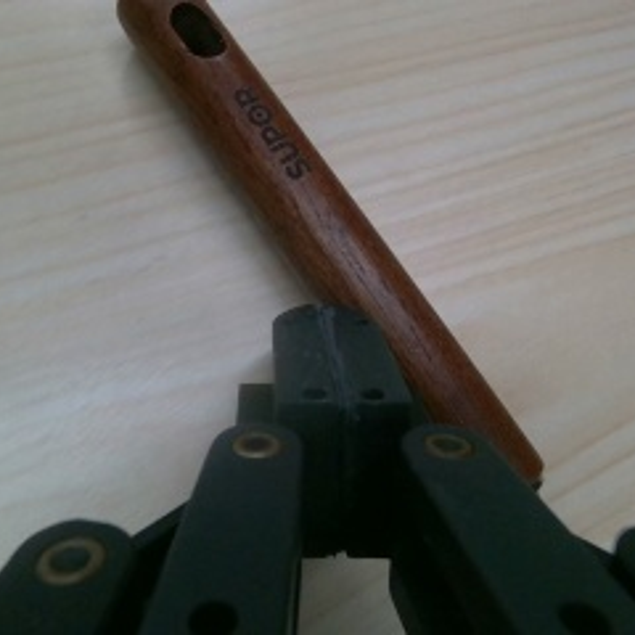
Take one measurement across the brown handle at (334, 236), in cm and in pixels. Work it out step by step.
Physical span ~ 1.4 cm
Edges: (295, 266), (363, 215)
Span in pixels = sqrt((363 - 295)**2 + (266 - 215)**2) = 85 px
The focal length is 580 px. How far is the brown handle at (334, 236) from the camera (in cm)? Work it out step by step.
Depth = focal length * physical span / span in pixels = 580 * 1.4 / 85 = 9.6 cm
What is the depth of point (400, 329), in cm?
9.0
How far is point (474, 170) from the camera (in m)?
0.136
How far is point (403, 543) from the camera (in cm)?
7.3
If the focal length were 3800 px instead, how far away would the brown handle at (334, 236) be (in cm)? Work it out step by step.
Depth = focal length * physical span / span in pixels = 3800 * 1.4 / 85 = 62.6 cm
